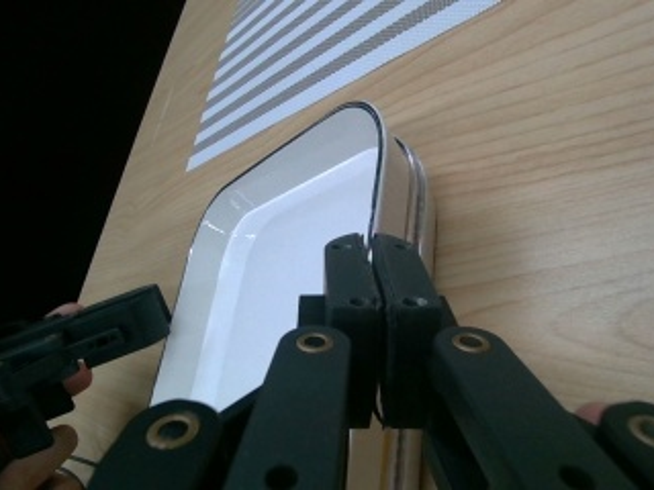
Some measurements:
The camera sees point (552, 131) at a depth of 14.1 centimeters.
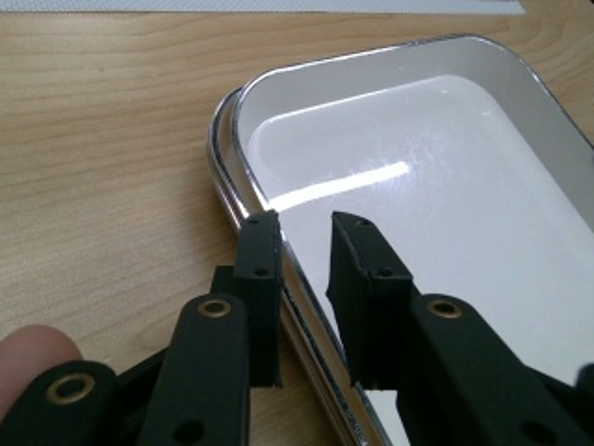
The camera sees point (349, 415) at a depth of 9.4 centimeters.
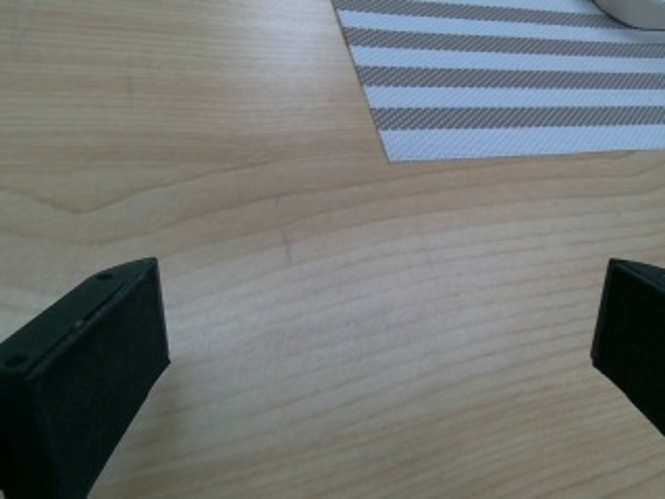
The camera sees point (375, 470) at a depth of 11.3 centimeters.
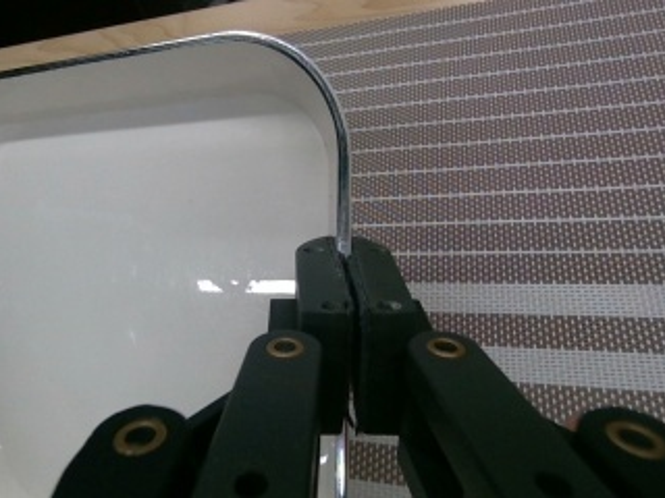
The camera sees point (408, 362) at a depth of 7.1 centimeters.
